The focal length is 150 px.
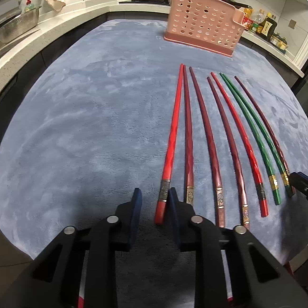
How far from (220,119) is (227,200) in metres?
0.101

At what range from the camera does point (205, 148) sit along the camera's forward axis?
15.0 cm

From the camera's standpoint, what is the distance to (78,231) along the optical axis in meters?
0.067

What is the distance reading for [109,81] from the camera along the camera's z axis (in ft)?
0.593

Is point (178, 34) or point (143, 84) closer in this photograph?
point (143, 84)

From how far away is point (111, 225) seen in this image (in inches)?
2.76

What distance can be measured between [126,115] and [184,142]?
70 mm

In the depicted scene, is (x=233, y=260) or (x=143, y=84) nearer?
(x=233, y=260)

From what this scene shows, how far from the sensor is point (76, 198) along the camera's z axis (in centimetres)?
11.5

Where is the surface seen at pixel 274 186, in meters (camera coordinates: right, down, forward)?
(0.150, 0.041, 0.133)

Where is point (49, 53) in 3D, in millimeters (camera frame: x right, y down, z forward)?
(-281, -271, 243)

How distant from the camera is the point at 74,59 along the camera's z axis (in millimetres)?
209

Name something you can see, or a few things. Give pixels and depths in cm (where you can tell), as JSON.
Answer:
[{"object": "blue-grey mat", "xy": [82, 132], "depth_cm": 14.3}, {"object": "metal colander", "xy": [19, 26]}]

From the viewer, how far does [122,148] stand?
14.0cm

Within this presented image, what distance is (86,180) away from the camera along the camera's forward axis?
0.123 meters

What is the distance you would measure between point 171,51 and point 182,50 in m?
0.030

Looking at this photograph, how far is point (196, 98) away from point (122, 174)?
0.452 ft

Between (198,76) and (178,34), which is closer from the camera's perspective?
(198,76)
